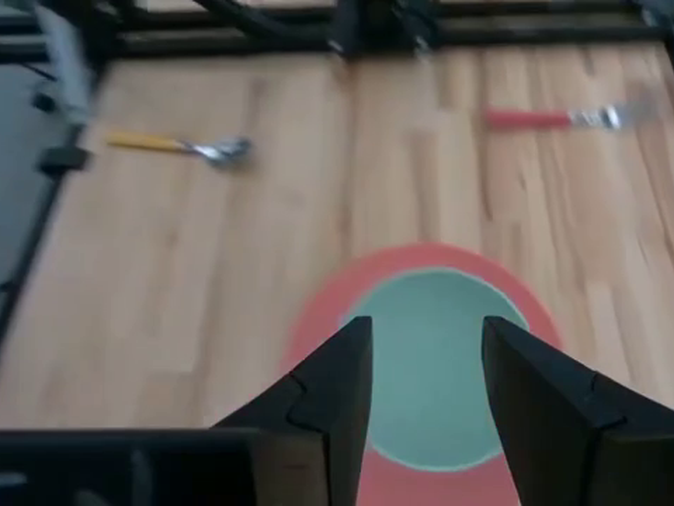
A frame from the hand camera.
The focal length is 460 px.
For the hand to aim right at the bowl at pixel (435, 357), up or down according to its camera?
down
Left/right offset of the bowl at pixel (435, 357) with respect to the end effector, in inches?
right by 1.1 in
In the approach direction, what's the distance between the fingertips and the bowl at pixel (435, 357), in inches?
roughly 9.4 in
